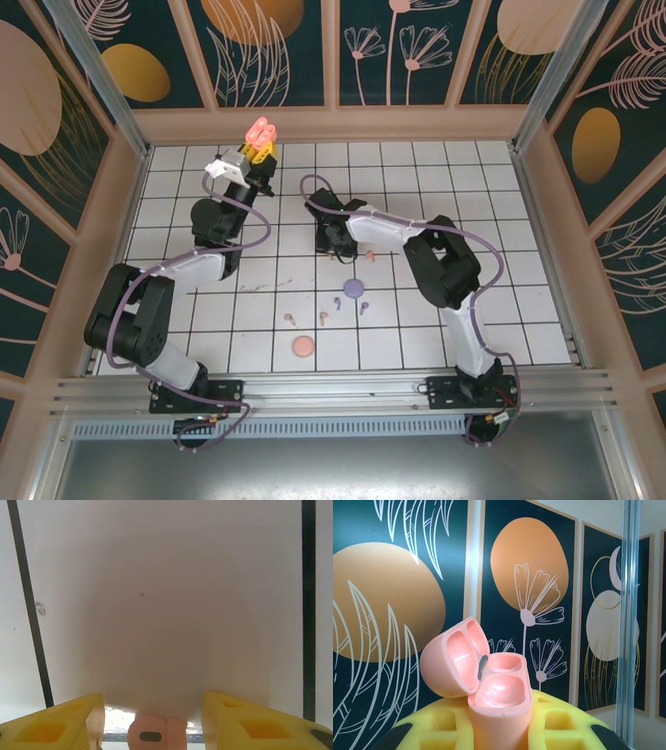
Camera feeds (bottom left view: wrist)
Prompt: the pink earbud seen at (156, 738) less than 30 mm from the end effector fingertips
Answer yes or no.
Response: yes

